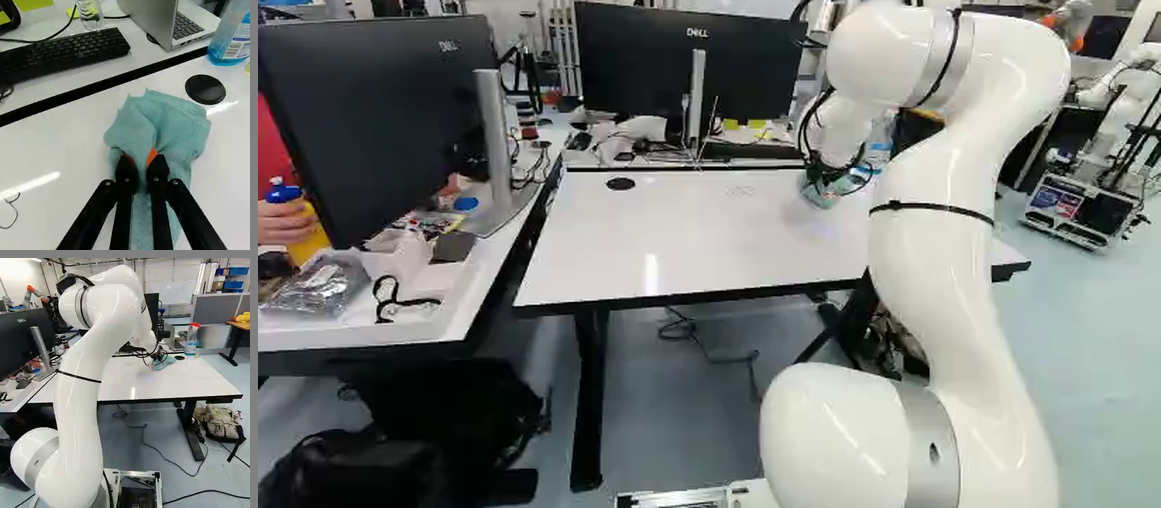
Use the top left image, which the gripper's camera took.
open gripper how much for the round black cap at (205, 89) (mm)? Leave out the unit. 91
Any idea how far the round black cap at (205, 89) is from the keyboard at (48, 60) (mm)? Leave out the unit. 365
